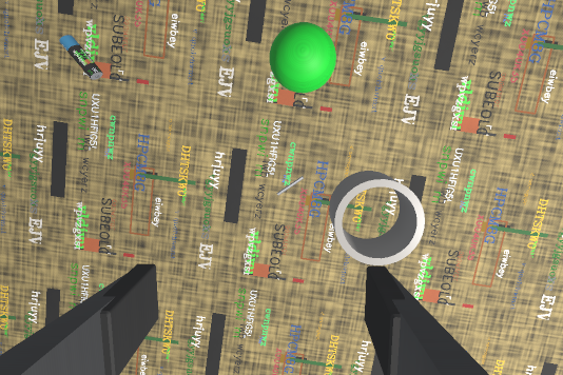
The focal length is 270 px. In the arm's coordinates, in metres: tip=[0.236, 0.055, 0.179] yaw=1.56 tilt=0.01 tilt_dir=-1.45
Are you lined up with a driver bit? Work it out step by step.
Driver bit: at (290, 185)
Going straight down, the gripper lands at: (287, 167)
Error right in the image ~ 0.003 m
Error up in the image ~ -0.021 m
Image right, in the arm's axes = (cos(yaw), sin(yaw)) = (cos(1.56), sin(1.56)) = (0.011, 1.000)
Image up, in the arm's axes = (-sin(yaw), cos(yaw)) = (-1.000, 0.011)
Move = error right * image right + error up * image up = 0.003 * (0.011, 1.000) + (-0.021) * (-1.000, 0.011) = (0.021, 0.003) m
New position = tip + move = (0.236, 0.055) + (0.021, 0.003) = (0.257, 0.058) m
Length of the move = sqrt(0.021**2 + 0.003**2) = 0.021 m
Lined up (within 0.02 m)? 0.021 >= 0.02, so no
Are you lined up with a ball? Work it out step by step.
Ball: at (303, 57)
Going straight down, the gripper lands at: (287, 167)
Error right in the image ~ 0.016 m
Error up in the image ~ 0.111 m
Image right, in the arm's axes = (cos(yaw), sin(yaw)) = (cos(1.56), sin(1.56)) = (0.011, 1.000)
Image up, in the arm's axes = (-sin(yaw), cos(yaw)) = (-1.000, 0.011)
Move = error right * image right + error up * image up = 0.016 * (0.011, 1.000) + 0.111 * (-1.000, 0.011) = (-0.111, 0.017) m
New position = tip + move = (0.236, 0.055) + (-0.111, 0.017) = (0.125, 0.072) m
Length of the move = sqrt((-0.111)**2 + 0.017**2) = 0.112 m
Lined up (within 0.02 m)? 0.112 >= 0.02, so no
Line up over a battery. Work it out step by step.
Battery: at (80, 57)
Going straight down, the gripper lands at: (287, 167)
Error right in the image ~ -0.225 m
Error up in the image ~ 0.123 m
Image right, in the arm's axes = (cos(yaw), sin(yaw)) = (cos(1.56), sin(1.56)) = (0.011, 1.000)
Image up, in the arm's axes = (-sin(yaw), cos(yaw)) = (-1.000, 0.011)
Move = error right * image right + error up * image up = -0.225 * (0.011, 1.000) + 0.123 * (-1.000, 0.011) = (-0.125, -0.224) m
New position = tip + move = (0.236, 0.055) + (-0.125, -0.224) = (0.111, -0.169) m
Length of the move = sqrt((-0.125)**2 + (-0.224)**2) = 0.257 m
Lined up to begin with (within 0.02 m)? 0.257 >= 0.02, so no
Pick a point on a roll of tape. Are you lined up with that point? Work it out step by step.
Roll of tape: at (389, 240)
Going straight down, the gripper lands at: (287, 167)
Error right in the image ~ 0.117 m
Error up in the image ~ -0.080 m
Image right, in the arm's axes = (cos(yaw), sin(yaw)) = (cos(1.56), sin(1.56)) = (0.011, 1.000)
Image up, in the arm's axes = (-sin(yaw), cos(yaw)) = (-1.000, 0.011)
Move = error right * image right + error up * image up = 0.117 * (0.011, 1.000) + (-0.080) * (-1.000, 0.011) = (0.081, 0.116) m
New position = tip + move = (0.236, 0.055) + (0.081, 0.116) = (0.317, 0.171) m
Length of the move = sqrt(0.081**2 + 0.116**2) = 0.141 m
Lined up (within 0.02 m)? 0.141 >= 0.02, so no
